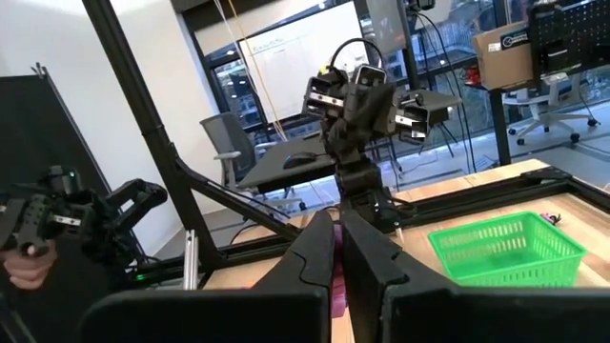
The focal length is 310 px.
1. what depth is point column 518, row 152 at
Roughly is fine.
Roughly 274cm from the viewpoint.
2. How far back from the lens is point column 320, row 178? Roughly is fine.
106cm from the camera.
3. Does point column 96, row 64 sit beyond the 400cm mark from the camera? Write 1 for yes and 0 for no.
0
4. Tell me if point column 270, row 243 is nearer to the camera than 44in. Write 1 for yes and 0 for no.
1
